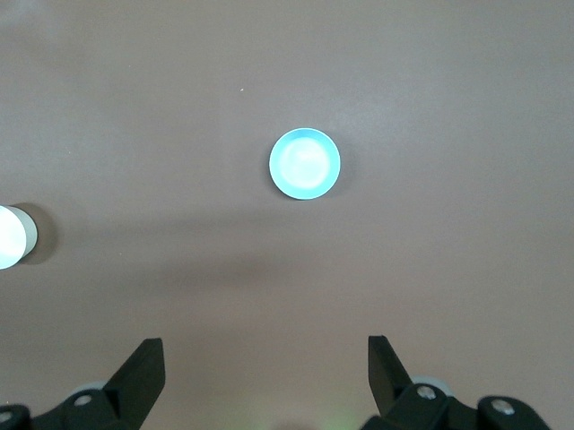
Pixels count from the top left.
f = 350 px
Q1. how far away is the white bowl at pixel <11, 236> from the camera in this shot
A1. 605 mm

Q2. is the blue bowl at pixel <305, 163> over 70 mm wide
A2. yes

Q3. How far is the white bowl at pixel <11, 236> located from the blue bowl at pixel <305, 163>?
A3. 535 mm

